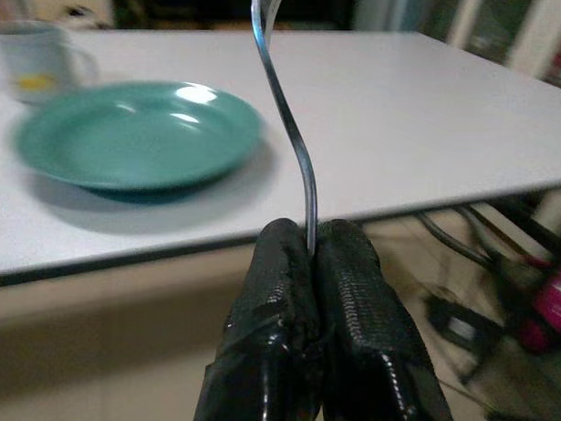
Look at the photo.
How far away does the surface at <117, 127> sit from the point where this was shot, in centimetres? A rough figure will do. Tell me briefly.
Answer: From where the picture was taken, the surface at <117, 127> is about 38 cm away.
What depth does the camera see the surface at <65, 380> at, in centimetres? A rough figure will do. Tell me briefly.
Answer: Looking through the camera, the surface at <65, 380> is about 83 cm away.
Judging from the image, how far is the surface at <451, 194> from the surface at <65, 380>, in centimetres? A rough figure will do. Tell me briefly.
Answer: Taking depth into account, the surface at <451, 194> and the surface at <65, 380> are 90 cm apart.
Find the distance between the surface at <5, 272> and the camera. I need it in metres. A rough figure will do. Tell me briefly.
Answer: The surface at <5, 272> is at a depth of 0.24 m.
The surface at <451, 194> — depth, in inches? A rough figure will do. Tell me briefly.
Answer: The surface at <451, 194> sits 14 in from the camera.
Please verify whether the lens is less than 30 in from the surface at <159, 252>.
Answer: Yep.
